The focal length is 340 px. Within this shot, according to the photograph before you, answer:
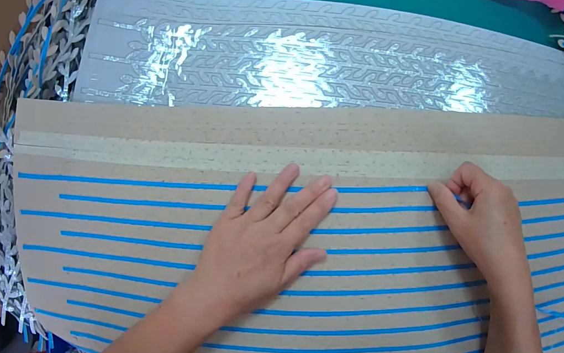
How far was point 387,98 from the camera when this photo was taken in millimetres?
374

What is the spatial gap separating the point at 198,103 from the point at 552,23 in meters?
0.557

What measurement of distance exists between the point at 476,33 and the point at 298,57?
0.253 meters

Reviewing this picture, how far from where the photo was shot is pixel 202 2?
405 millimetres

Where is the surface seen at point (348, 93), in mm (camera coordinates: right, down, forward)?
(77, -94, 377)

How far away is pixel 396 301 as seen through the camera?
34.2 cm

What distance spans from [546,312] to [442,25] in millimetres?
407

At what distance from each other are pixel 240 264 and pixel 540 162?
387 mm

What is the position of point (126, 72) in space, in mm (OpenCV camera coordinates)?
(-198, -127, 383)

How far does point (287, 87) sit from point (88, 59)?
0.853 ft

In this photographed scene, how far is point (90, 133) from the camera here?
0.371 metres

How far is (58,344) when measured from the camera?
682 millimetres

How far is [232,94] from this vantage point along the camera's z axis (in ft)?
1.280

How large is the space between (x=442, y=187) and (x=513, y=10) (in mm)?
309

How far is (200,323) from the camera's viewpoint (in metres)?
0.296

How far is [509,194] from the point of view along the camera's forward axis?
0.975 feet

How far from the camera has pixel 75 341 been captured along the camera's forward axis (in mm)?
359

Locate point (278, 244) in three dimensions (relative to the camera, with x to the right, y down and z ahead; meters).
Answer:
(-0.004, 0.068, 0.337)
